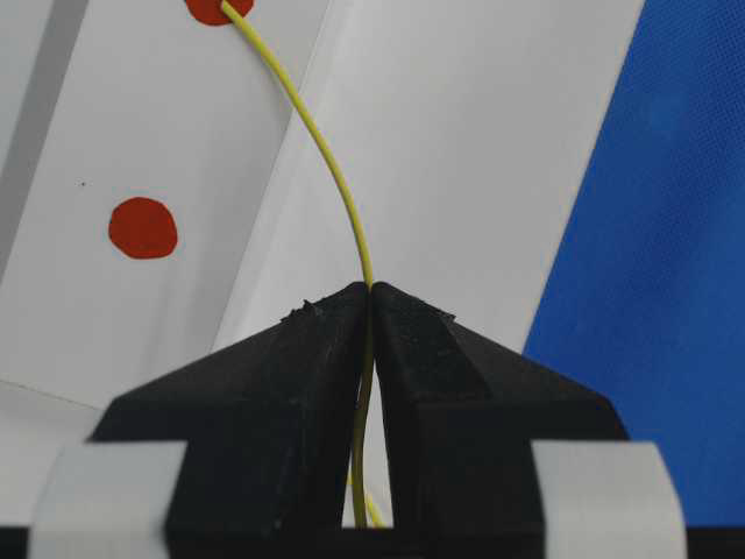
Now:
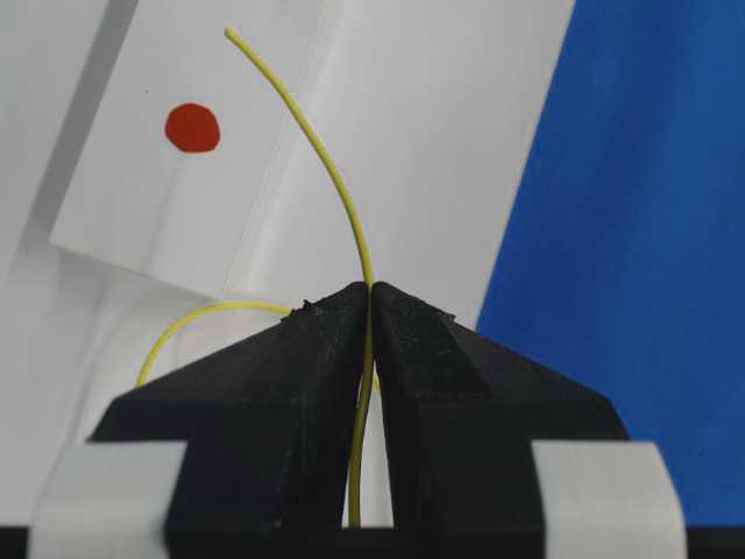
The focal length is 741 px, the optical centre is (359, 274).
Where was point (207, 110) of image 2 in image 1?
[159, 203]
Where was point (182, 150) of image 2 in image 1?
[133, 257]
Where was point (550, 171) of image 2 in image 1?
[593, 239]
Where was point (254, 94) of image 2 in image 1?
[220, 183]
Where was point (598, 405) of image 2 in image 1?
on the gripper
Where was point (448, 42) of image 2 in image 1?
[471, 87]
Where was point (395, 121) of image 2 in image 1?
[401, 191]
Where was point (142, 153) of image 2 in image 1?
[82, 262]
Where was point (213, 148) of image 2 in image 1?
[170, 253]
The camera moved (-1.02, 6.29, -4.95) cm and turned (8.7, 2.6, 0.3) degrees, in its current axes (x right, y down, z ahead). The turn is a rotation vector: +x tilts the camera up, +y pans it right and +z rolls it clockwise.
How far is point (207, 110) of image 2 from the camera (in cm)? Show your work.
Same point in image 1: (159, 203)
Lens distortion: small
Corrected for the turn = (159, 203) rotated by (-8.7, -2.6, -0.3) degrees = (123, 317)
Shift in y = 317 − 110 = 207 px
Pixels from centre = 317 − 274 = 43 px
Depth = (focal length × move down − pixels from centre × move ahead) ÷ shift = (741 × 6.29 − 43 × (-4.95)) ÷ 207 = (4660.89 − (-212.85)) ÷ 207 = 4873.74 ÷ 207 = 23.5 cm
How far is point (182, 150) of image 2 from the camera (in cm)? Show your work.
Same point in image 1: (133, 257)
Lens distortion: small
Corrected for the turn = (133, 257) rotated by (-8.7, -2.6, -0.3) degrees = (94, 372)
Shift in y = 372 − 150 = 222 px
Pixels from centre = 372 − 274 = 98 px
Depth = (focal length × move down − pixels from centre × move ahead) ÷ shift = (741 × 6.29 − 98 × (-4.95)) ÷ 222 = (4660.89 − (-485.1)) ÷ 222 = 5145.99 ÷ 222 = 23.2 cm
